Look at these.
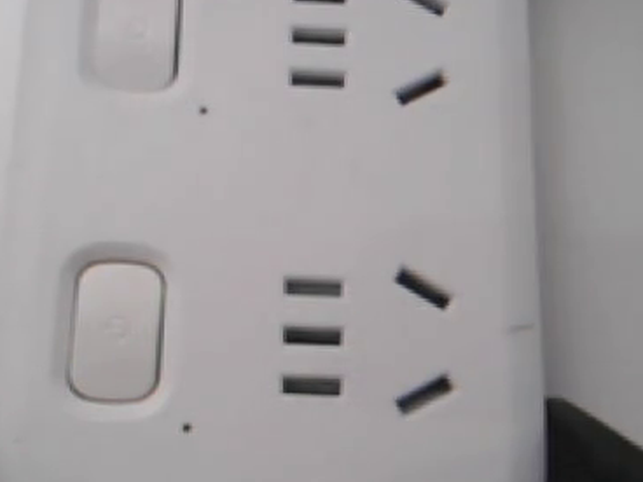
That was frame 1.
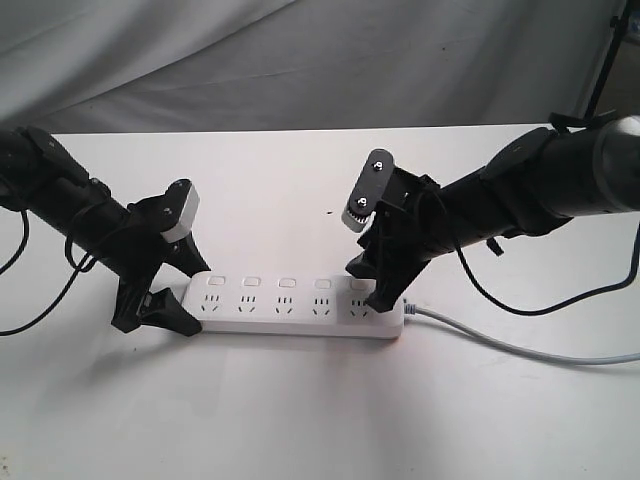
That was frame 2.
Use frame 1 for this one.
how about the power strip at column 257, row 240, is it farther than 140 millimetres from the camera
no
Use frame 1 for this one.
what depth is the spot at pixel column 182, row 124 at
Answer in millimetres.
I'd estimate 110 millimetres.
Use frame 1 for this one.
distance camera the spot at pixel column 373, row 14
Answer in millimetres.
About 119 millimetres from the camera.
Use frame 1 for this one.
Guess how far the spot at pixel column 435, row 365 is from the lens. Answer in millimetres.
It's about 105 millimetres away.
